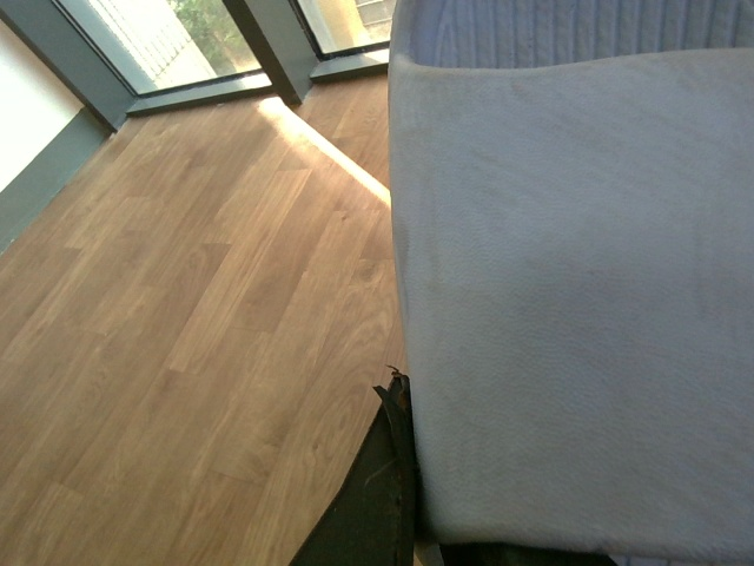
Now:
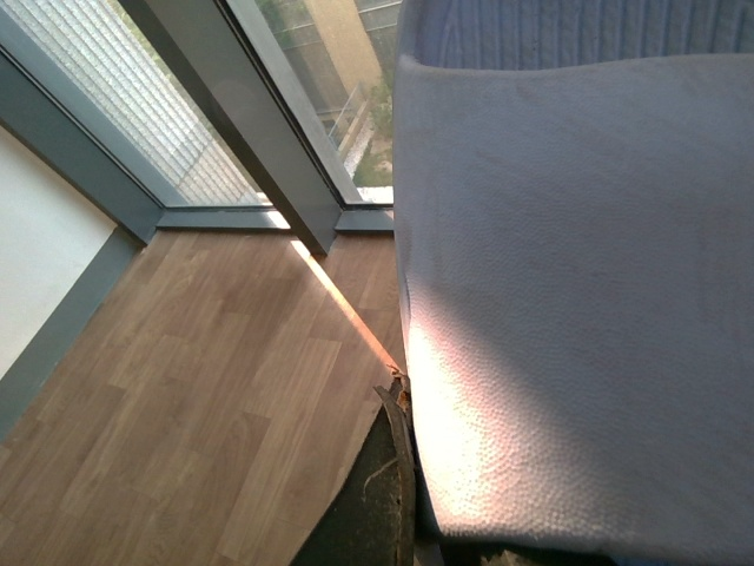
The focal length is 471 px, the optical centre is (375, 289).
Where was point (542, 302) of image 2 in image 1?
moved
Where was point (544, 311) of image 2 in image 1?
moved
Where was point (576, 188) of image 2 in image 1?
moved
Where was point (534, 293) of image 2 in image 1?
moved
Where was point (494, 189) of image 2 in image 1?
moved
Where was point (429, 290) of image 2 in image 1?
moved
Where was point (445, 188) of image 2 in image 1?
moved
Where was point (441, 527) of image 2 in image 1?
moved
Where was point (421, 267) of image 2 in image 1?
moved
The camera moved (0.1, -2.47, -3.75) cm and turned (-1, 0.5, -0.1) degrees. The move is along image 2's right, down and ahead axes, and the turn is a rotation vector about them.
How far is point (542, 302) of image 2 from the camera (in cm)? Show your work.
In image 1: it moved, so can't triangulate
Depth by eye ≈ 6.6 cm
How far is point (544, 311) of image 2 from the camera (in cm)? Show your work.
In image 1: it moved, so can't triangulate
Depth by eye ≈ 6.6 cm
